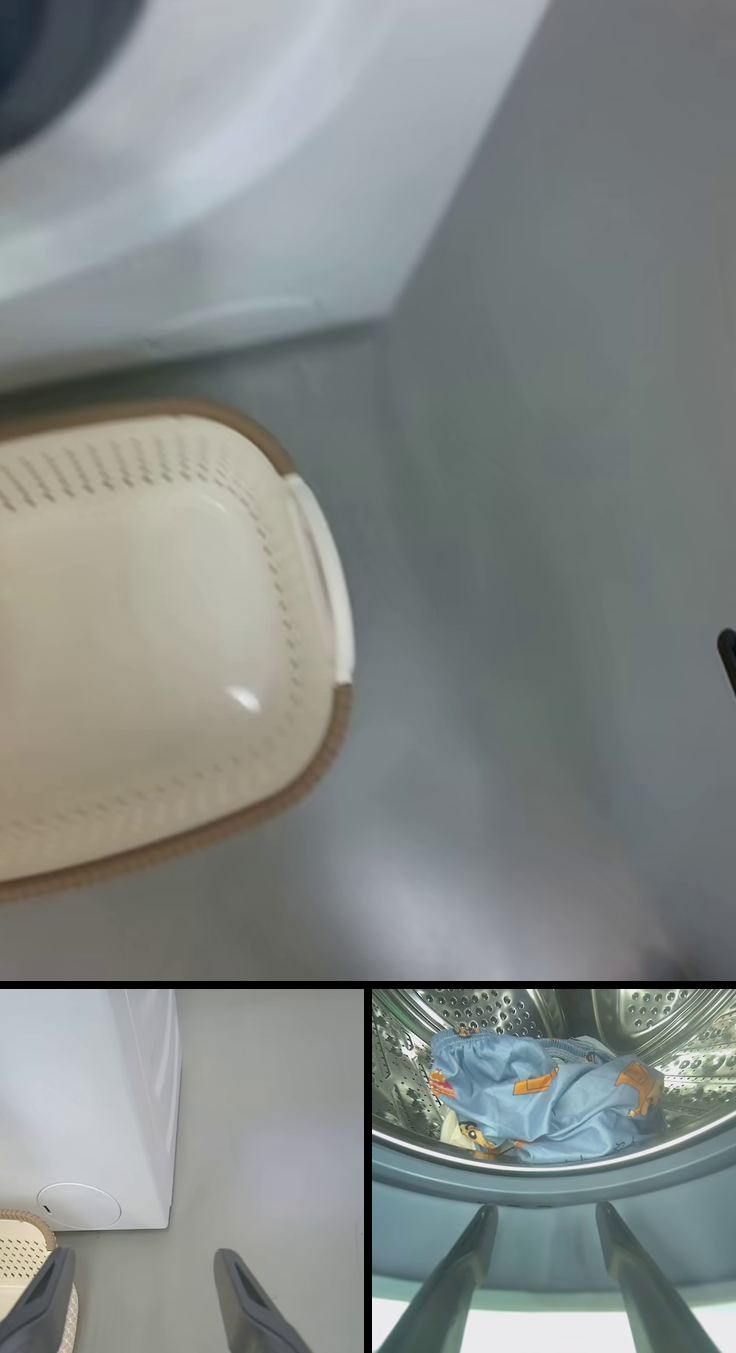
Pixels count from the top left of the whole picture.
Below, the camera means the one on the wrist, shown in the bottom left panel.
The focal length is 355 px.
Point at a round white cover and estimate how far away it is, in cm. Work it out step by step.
Location: (78, 1205)
Edges: (40, 1206), (119, 1206)
Span in the image = 119 - 40 = 79 px
True span ≈ 9.9 cm
Depth = focal length · true span / span in the image = 355 · 9.9 / 79 = 44.5 cm
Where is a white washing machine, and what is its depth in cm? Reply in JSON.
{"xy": [48, 1084], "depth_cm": 28.5}
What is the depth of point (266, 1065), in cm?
62.6
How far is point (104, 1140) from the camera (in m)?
0.329
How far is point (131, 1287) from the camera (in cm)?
43.3
